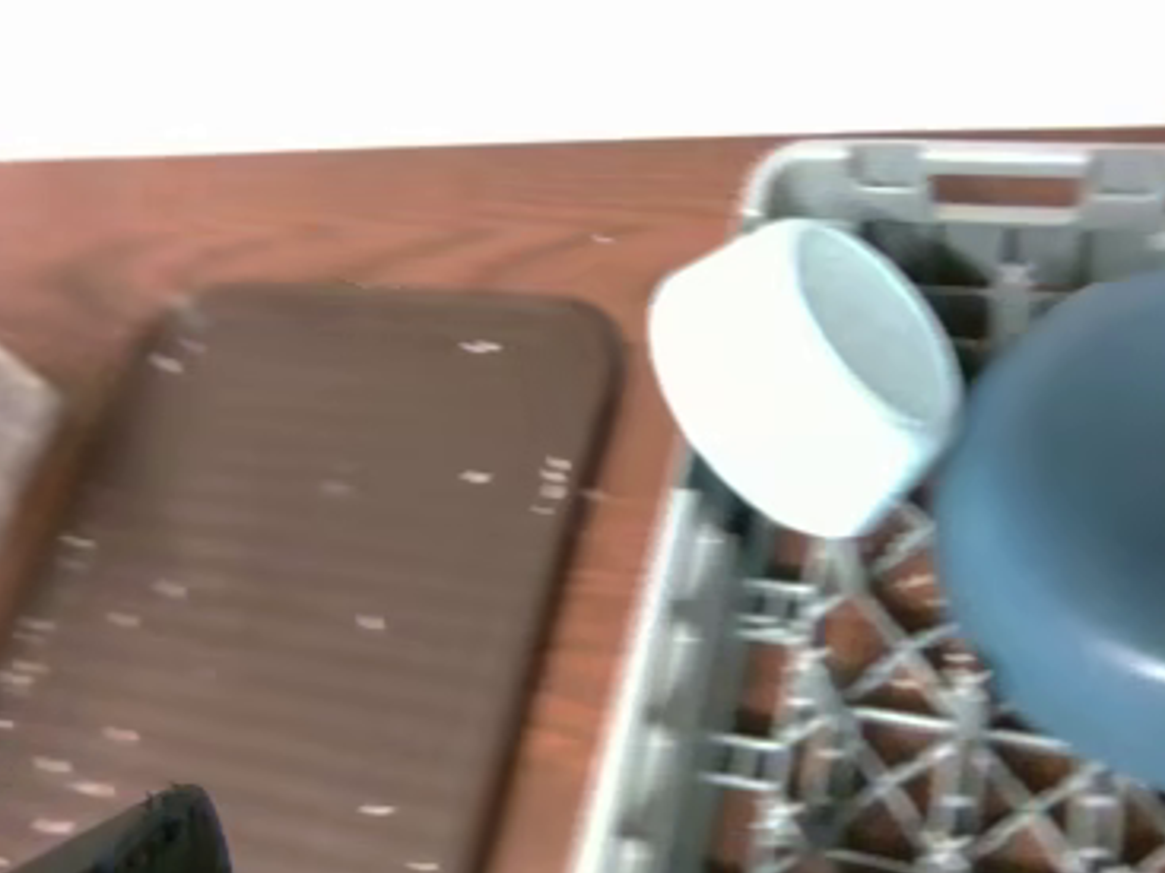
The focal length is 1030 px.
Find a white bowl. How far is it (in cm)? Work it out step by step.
Position in the image: (804, 360)
Edge pixels: (697, 261), (915, 479)
Span in the image = √((915 - 697)² + (479 - 261)²) = 308 px
True span ≈ 10.6 cm
Distance from the camera = focal length · true span / span in the image = 1030 · 10.6 / 308 = 35.4 cm
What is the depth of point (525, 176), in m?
0.597
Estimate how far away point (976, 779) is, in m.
0.391
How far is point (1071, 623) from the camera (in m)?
0.317
